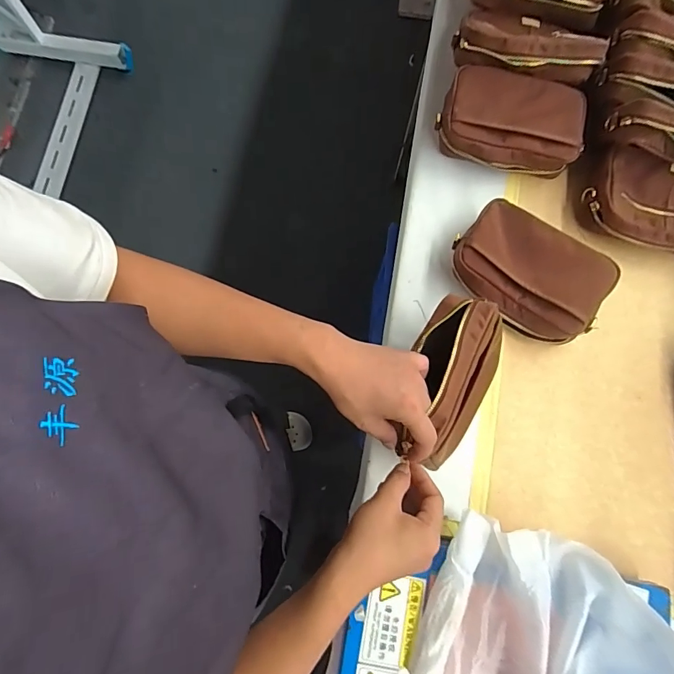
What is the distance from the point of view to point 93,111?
4.893 feet

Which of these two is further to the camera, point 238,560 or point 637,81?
point 637,81

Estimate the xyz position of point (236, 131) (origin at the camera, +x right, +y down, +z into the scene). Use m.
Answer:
(-0.377, -0.771, 1.597)

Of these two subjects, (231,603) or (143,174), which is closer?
(231,603)

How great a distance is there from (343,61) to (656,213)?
4.404ft

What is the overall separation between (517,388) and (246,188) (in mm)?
1528

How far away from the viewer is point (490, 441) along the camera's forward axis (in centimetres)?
54.1

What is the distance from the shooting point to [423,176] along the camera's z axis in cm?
61.9

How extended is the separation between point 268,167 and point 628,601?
1680mm

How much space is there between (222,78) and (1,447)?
163.3cm

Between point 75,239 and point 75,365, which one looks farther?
point 75,239

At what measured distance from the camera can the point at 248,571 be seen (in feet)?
1.069

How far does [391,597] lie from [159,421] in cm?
34.9

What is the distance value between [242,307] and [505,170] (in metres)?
0.450

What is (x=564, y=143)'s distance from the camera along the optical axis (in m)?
0.566

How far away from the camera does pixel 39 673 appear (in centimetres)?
16.7

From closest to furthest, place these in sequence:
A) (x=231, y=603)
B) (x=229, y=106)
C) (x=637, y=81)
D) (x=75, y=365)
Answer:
(x=75, y=365) → (x=231, y=603) → (x=637, y=81) → (x=229, y=106)

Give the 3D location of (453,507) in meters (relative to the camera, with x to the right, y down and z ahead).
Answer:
(0.142, 0.207, 0.518)

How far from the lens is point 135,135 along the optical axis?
156.8 centimetres

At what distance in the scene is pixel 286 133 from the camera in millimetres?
1608

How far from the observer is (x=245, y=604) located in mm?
313

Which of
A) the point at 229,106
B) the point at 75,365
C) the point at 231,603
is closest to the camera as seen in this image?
the point at 75,365

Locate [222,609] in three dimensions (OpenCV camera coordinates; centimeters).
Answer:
(-7.6, 18.0, 28.2)
